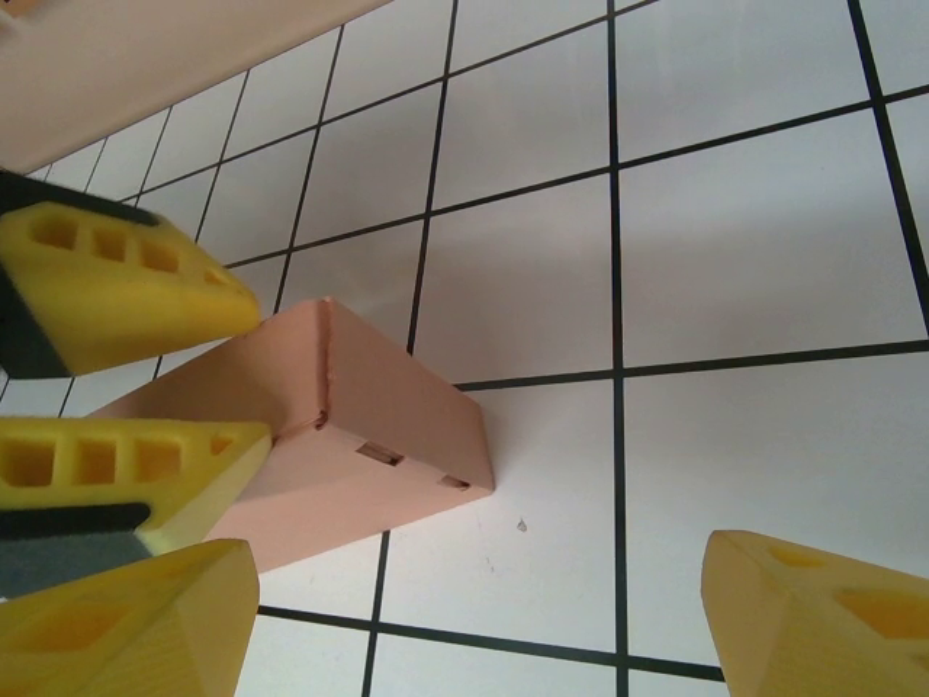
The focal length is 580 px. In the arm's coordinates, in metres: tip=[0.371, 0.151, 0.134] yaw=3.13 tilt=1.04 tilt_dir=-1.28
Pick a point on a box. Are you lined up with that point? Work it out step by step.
Box: pixel (379, 449)
Going straight down, the gripper lands at: (646, 613)
Gap right in the image ≈ -0.051 m
Gap up in the image ≈ 0.040 m
Image right, in the arm's axes = (cos(yaw), sin(yaw)) = (cos(3.13), sin(3.13)) = (-1.000, 0.012)
Image up, in the arm's axes = (-sin(yaw), cos(yaw)) = (-0.012, -1.000)
Move = gap right × image right + gap up × image up = -0.051 × (-1.000, 0.012) + 0.040 × (-0.012, -1.000) = (0.051, -0.041) m
Target = tip + move = (0.371, 0.151) + (0.051, -0.041) = (0.422, 0.110) m
Distance to move = √(0.051² + (-0.041)²) = 0.065 m
Lined up (within 0.02 m)? 0.065 ≥ 0.02, so no
